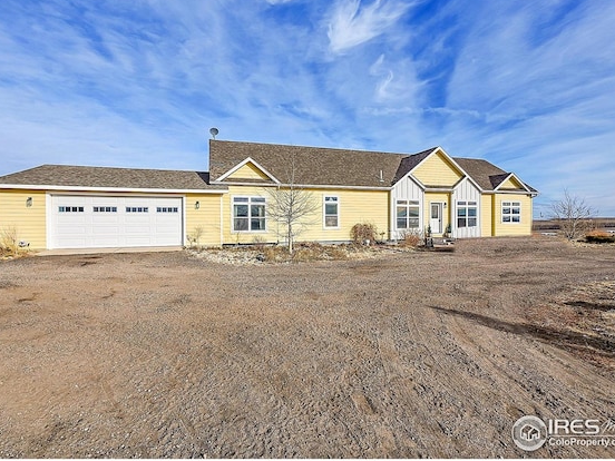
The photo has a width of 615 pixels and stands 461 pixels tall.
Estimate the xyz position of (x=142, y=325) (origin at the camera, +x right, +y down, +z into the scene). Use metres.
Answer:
(-2.66, 1.53, 4.84)

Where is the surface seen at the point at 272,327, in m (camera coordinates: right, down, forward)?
(-0.56, 1.52, 4.80)

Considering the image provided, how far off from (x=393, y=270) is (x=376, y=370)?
23.1 feet

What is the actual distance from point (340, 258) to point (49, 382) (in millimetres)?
10740

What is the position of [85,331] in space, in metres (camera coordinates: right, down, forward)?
(-3.38, 1.53, 4.54)

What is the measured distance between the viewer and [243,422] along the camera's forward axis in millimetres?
2556

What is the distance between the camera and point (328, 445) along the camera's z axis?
7.63ft

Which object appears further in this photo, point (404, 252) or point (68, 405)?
point (404, 252)

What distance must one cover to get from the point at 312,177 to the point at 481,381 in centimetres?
1574

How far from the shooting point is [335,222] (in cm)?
1844

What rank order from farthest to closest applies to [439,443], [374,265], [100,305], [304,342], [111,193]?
[111,193]
[374,265]
[100,305]
[304,342]
[439,443]

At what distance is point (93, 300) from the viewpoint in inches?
246

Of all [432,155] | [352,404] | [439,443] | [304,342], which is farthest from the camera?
[432,155]

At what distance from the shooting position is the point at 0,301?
5.99 meters

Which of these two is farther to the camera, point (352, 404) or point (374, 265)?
point (374, 265)

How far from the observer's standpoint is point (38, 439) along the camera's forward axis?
89.6 inches

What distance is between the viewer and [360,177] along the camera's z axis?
19513 millimetres

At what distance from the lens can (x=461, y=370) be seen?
11.7ft

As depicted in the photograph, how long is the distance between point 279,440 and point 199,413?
0.78 m

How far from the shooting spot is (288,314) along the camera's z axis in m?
5.48

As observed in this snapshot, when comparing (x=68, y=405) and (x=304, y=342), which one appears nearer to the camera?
(x=68, y=405)

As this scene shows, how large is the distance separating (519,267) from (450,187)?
11.0m

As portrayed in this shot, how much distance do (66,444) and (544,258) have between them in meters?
15.6
